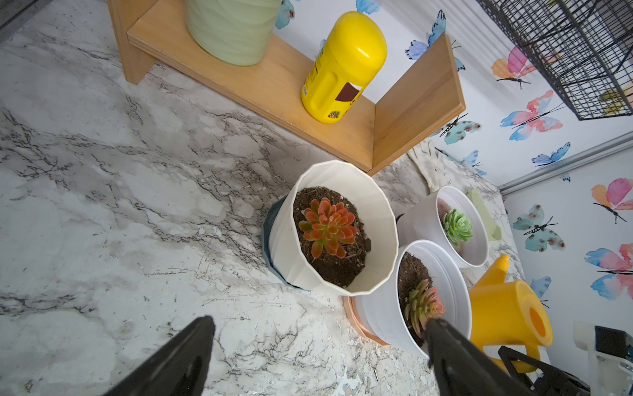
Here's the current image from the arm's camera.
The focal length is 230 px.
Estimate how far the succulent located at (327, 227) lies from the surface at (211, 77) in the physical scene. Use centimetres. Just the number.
22.2
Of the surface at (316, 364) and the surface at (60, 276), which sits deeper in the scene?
surface at (316, 364)
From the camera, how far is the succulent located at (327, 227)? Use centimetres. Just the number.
24.4
